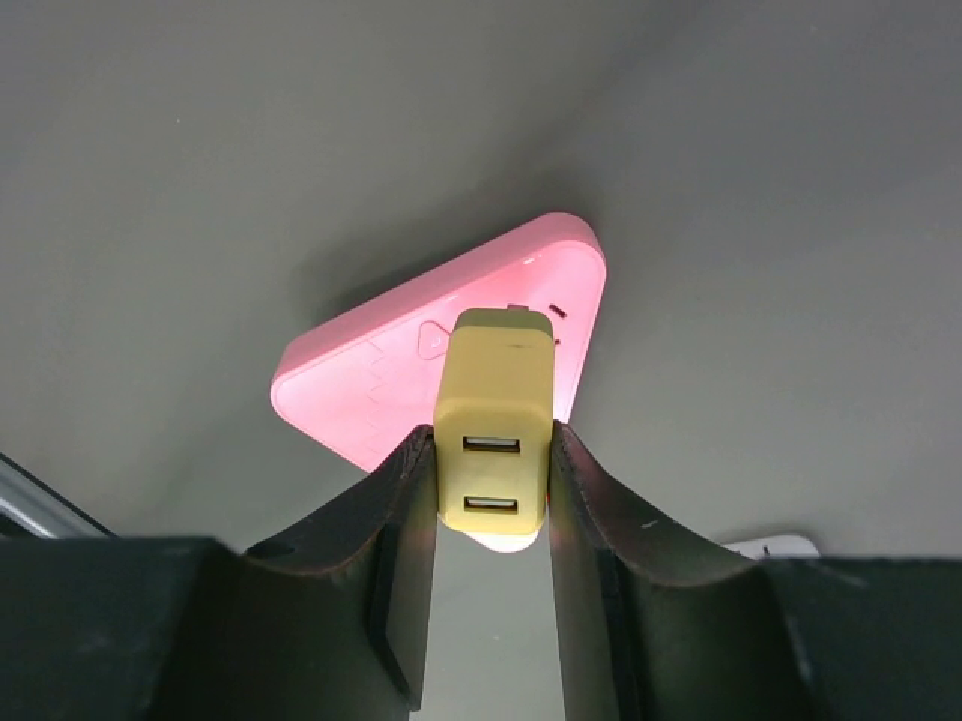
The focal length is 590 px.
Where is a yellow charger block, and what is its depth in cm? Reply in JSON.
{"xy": [492, 412], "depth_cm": 12.4}
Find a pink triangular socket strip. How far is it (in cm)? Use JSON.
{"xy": [355, 382], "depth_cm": 22.0}
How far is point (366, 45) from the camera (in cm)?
20.4
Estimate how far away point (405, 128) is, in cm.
21.6
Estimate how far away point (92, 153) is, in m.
0.242
